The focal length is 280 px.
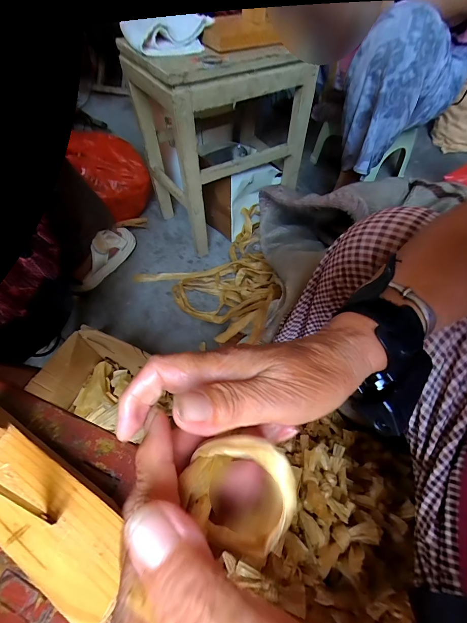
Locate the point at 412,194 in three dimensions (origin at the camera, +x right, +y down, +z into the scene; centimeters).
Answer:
(46.6, -30.4, 73.9)

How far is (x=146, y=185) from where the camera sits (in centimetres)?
87.9

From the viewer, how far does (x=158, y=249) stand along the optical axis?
0.888 m

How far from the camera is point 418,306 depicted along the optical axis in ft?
0.623

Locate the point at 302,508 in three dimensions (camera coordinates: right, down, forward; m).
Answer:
(0.084, 0.242, 0.349)

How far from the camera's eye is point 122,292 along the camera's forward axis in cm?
79.4

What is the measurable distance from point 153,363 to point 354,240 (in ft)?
0.832

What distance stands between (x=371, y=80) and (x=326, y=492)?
0.747 metres

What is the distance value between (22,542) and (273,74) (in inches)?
29.46

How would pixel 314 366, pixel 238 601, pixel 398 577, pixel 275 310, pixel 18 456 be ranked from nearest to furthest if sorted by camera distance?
1. pixel 238 601
2. pixel 314 366
3. pixel 18 456
4. pixel 398 577
5. pixel 275 310

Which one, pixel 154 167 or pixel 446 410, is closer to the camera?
pixel 446 410

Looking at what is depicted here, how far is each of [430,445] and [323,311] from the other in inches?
7.25

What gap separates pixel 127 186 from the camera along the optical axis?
831 millimetres

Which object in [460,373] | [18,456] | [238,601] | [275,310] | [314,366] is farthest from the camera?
[275,310]

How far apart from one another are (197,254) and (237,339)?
0.319m

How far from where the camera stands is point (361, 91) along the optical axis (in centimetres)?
57.9

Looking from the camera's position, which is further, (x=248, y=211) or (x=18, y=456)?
(x=248, y=211)

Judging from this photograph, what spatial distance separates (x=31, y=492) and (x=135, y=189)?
33.86 inches

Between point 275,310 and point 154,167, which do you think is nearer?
point 275,310

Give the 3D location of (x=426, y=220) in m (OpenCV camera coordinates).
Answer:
(0.188, -0.088, 0.277)

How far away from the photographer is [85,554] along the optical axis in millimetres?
156

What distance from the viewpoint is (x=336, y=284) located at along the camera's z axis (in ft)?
1.120

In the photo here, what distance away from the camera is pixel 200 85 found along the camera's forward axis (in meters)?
0.517
